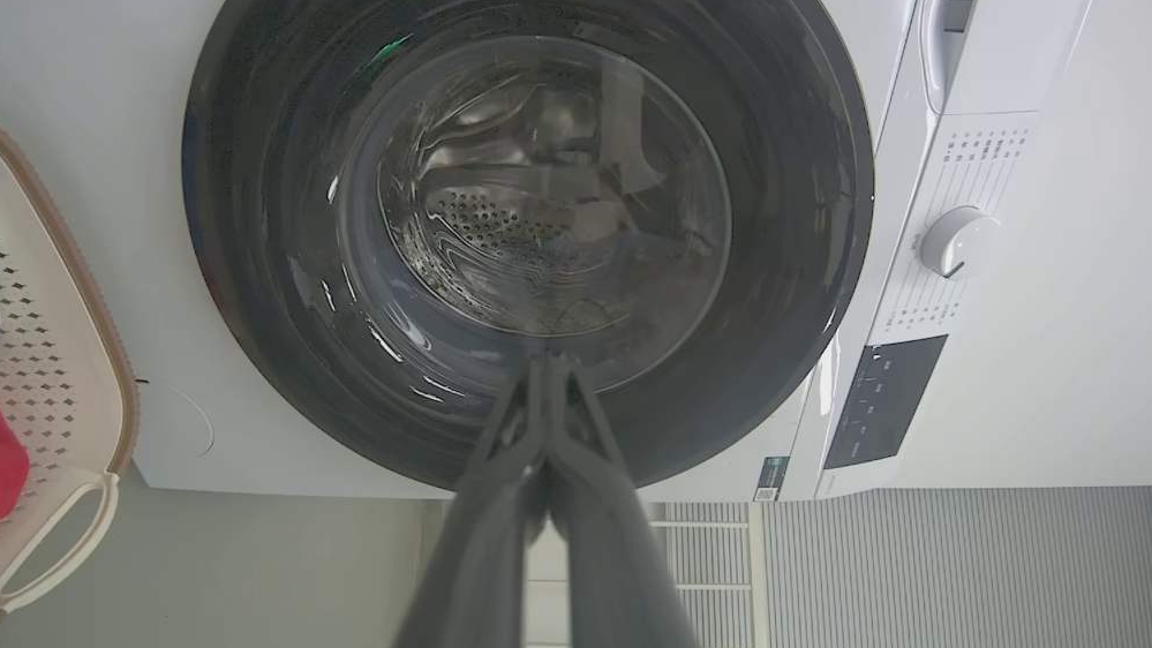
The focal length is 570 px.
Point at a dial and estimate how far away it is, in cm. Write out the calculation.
Position in the image: (961, 240)
Opposite edges: (942, 276), (981, 212)
Apparent size = sqrt((981 - 942)^2 + (276 - 212)^2) = 75 px
Real size ≈ 5.6 cm
Distance = focal length * real size / apparent size = 570 * 5.6 / 75 = 42.6 cm
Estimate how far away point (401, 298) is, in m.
0.511
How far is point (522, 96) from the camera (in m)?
0.415
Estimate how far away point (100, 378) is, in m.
0.449
